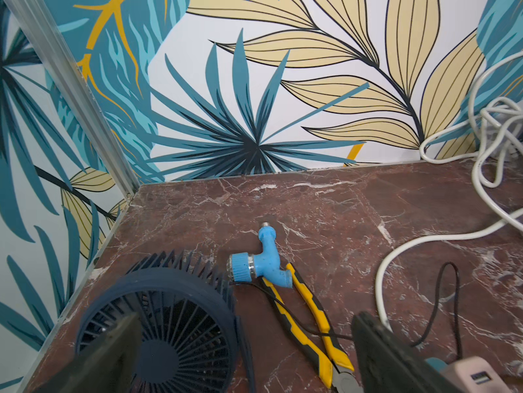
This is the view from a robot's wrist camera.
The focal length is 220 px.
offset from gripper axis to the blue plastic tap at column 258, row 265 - Right 1.8 cm and down 12.1 cm
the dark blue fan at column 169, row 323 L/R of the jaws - Left
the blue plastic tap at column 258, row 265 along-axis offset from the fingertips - 15.9 cm
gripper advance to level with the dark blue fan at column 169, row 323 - 4.9 cm
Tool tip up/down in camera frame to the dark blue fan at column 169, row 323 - Down
